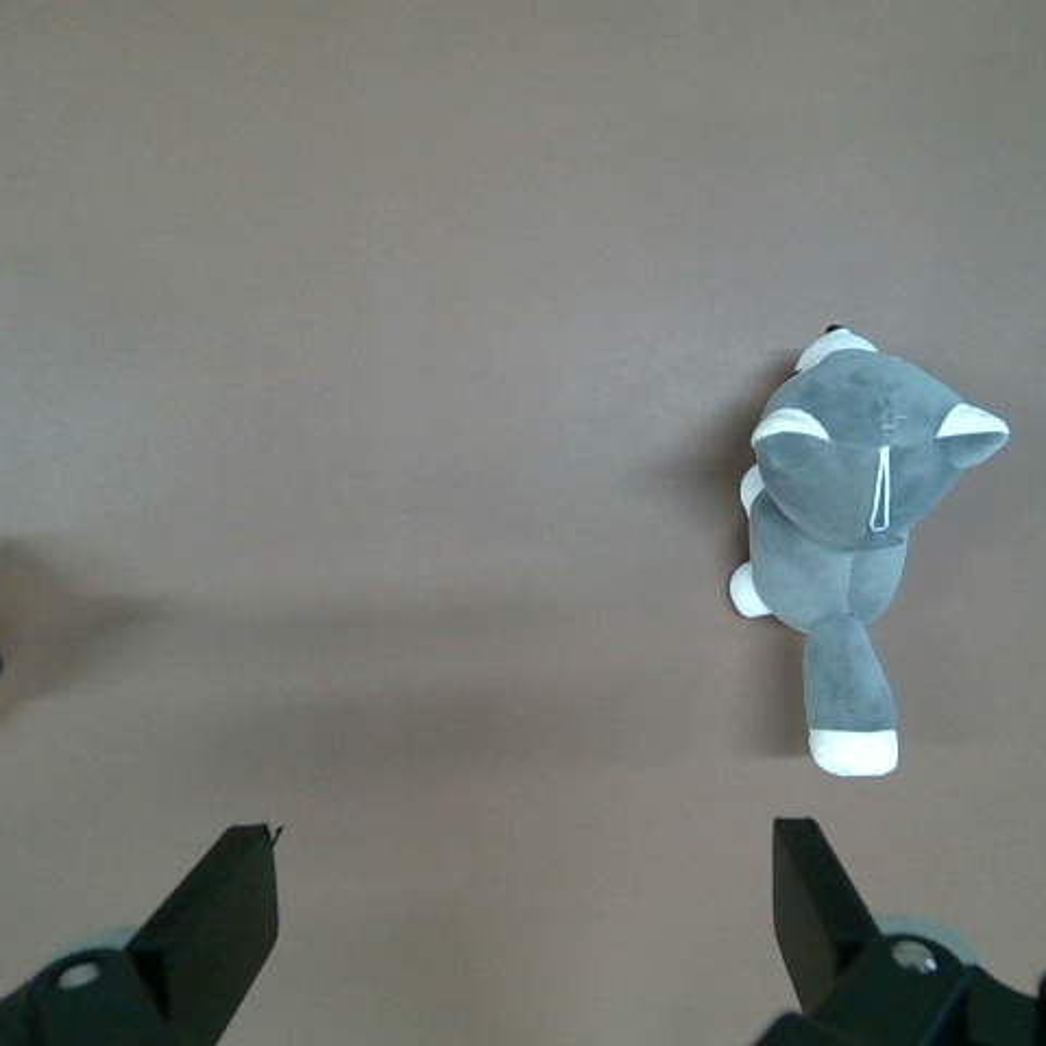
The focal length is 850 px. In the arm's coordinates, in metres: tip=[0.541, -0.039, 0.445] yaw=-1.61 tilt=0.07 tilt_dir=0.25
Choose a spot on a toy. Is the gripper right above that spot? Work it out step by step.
Toy: at (864, 441)
Going straight down, the gripper lands at: (572, 577)
Error right in the picture ≈ 0.162 m
Error up in the picture ≈ 0.088 m
Picture right, in the arm's axes = (cos(yaw), sin(yaw)) = (cos(-1.61), sin(-1.61)) = (-0.039, -0.999)
Picture up, in the arm's axes = (-sin(yaw), cos(yaw)) = (0.999, -0.039)
Move = error right × picture right + error up × picture up = 0.162 × (-0.039, -0.999) + 0.088 × (0.999, -0.039) = (0.082, -0.165) m
Target = tip + move = (0.541, -0.039) + (0.082, -0.165) = (0.623, -0.204) m
Length of the move = √(0.082² + (-0.165)²) = 0.184 m
Lined up (within 0.02 m)? 0.184 ≥ 0.02, so no
